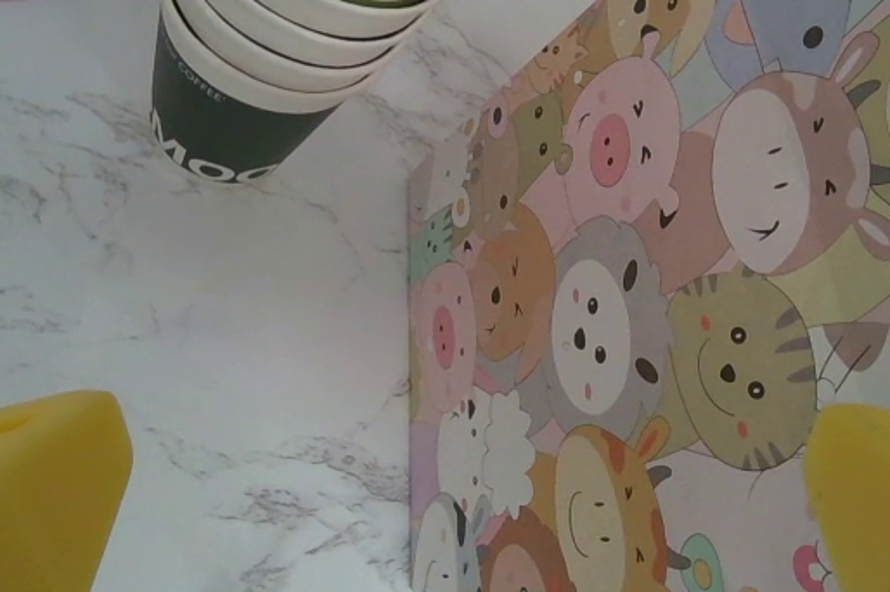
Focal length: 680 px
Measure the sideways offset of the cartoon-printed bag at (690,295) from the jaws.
2.5in to the right.
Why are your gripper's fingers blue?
They aren't blue; the fingers in view are yellow.
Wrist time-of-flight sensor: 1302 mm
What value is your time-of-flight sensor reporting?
It is reporting 1302 mm.
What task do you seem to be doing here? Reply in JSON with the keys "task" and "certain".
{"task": "possibly reaching toward the items on the table, with nothing held yet", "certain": false}
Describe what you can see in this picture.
Two yellow gripper fingers are held over a white marbled surface, with a stack of paper cups at the top and a flat item printed with cartoon animals on the right.
